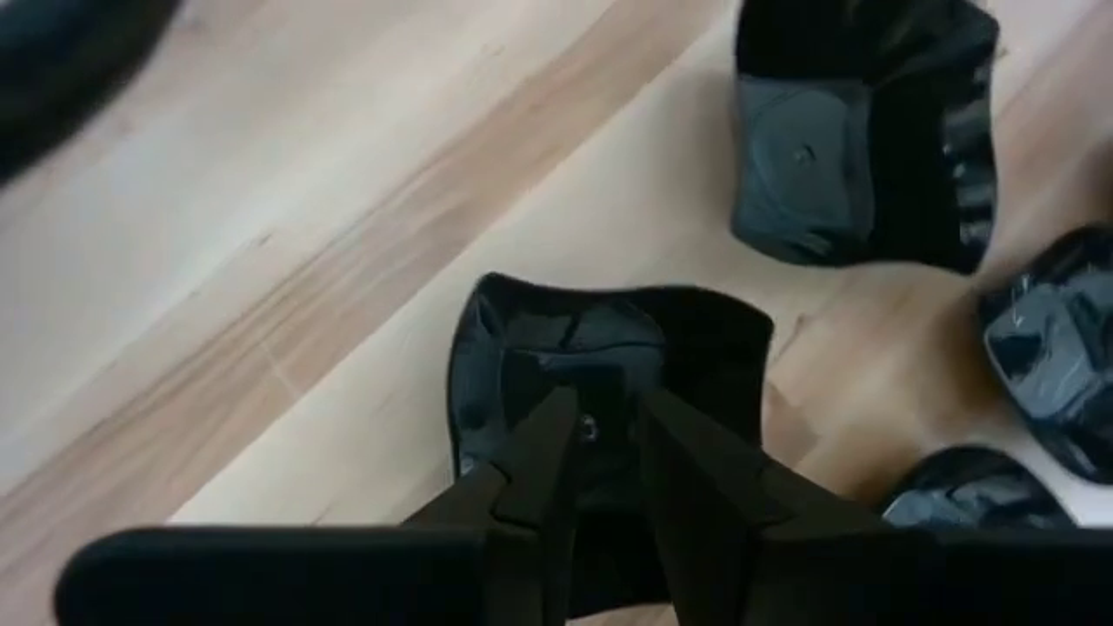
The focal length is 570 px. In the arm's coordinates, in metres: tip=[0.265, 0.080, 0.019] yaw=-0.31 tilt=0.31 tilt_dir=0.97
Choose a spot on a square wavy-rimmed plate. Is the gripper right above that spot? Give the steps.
Square wavy-rimmed plate: pixel (599, 376)
Where the gripper would land: (591, 390)
Gap right in the image ≈ 0.002 m
Gap up in the image ≈ 0.004 m
Image right, in the arm's axes = (cos(yaw), sin(yaw)) = (cos(-0.31), sin(-0.31)) = (0.952, -0.305)
Image up, in the arm's axes = (-sin(yaw), cos(yaw)) = (0.305, 0.952)
Move = gap right × image right + gap up × image up = 0.002 × (0.952, -0.305) + 0.004 × (0.305, 0.952) = (0.003, 0.003) m
Target = tip + move = (0.265, 0.080) + (0.003, 0.003) = (0.268, 0.083) m
Length of the move = √(0.003² + 0.003²) = 0.004 m
Lined up (within 0.02 m)? 0.004 < 0.02, so yes
